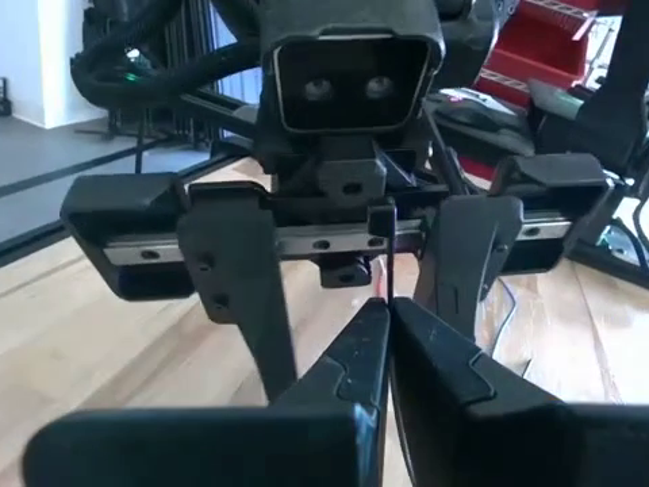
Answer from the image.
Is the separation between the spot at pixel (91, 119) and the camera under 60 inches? no
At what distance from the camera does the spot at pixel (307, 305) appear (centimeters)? 28.1 centimeters
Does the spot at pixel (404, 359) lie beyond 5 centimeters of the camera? yes
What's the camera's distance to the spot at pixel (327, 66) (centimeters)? 11.7 centimeters
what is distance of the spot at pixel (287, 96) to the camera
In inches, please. 4.9 inches
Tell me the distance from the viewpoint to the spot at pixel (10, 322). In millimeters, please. 215 millimeters
